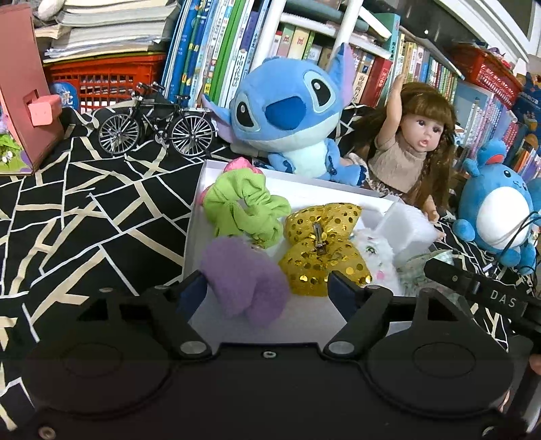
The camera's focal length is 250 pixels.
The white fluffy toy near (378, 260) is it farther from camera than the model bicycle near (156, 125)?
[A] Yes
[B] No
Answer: [B]
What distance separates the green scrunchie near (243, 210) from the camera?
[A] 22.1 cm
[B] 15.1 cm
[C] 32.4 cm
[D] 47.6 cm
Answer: [A]
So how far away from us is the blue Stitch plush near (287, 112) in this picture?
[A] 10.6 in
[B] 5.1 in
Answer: [A]
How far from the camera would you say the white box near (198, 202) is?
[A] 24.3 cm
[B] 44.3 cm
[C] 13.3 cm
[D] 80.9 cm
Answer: [A]
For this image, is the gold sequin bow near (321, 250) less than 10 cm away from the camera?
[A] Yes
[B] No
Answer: [B]
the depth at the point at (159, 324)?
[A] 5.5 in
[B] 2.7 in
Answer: [B]
